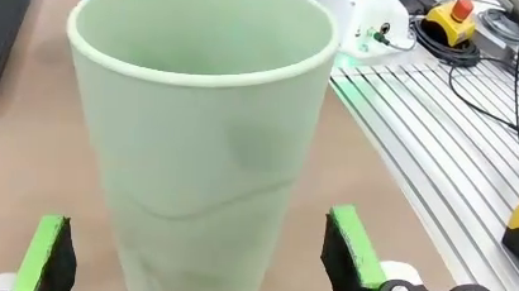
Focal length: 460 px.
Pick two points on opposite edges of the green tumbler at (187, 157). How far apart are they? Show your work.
Actual span ≈ 6.9 cm
Endpoints: (100, 175), (312, 133)
Span in pixels = √((312 − 100)² + (175 − 133)²) = 216 px
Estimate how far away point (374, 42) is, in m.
0.726
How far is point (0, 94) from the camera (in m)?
0.383
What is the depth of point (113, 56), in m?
0.170
